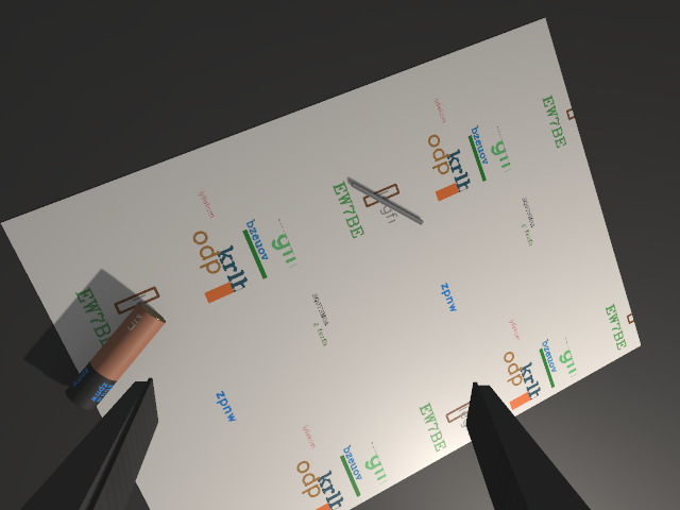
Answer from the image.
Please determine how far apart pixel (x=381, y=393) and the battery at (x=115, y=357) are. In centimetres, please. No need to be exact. 19 cm.
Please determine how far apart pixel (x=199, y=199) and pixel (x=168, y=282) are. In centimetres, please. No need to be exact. 6 cm.
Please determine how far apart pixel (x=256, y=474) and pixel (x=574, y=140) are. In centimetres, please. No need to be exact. 35 cm.
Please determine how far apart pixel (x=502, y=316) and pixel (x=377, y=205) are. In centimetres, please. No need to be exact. 14 cm.
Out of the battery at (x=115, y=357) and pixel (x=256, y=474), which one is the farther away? Pixel (x=256, y=474).
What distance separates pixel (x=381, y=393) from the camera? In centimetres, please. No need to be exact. 41 cm.
